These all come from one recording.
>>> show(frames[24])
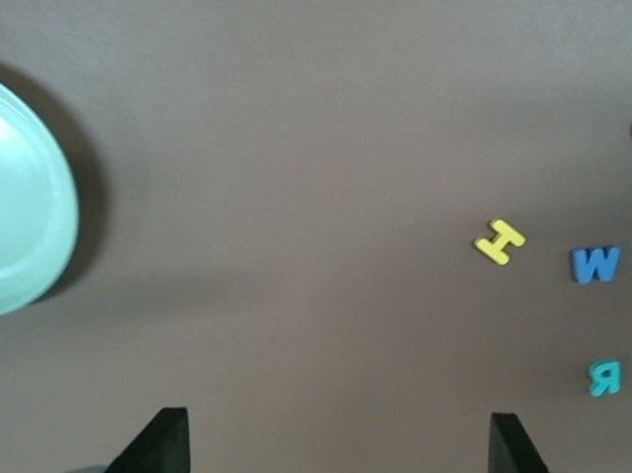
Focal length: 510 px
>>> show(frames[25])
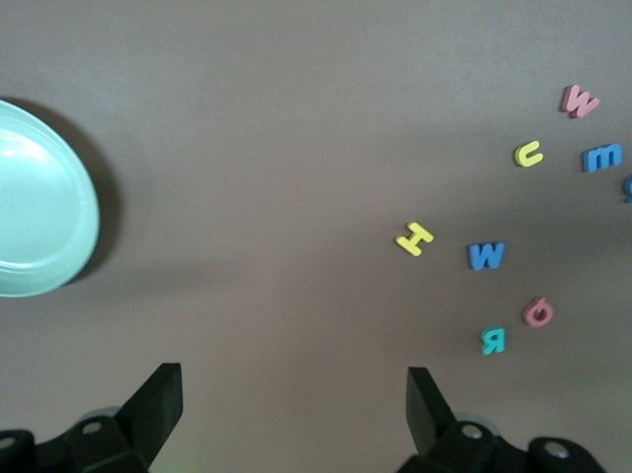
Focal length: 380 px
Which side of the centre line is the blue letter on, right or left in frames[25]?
right
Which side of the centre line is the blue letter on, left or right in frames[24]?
right
